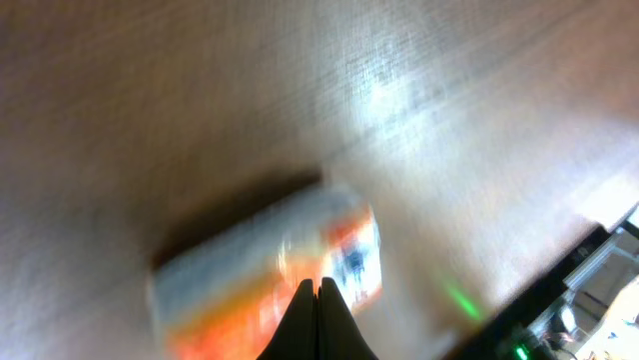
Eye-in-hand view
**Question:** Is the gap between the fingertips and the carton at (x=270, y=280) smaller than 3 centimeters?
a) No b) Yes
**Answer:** b)

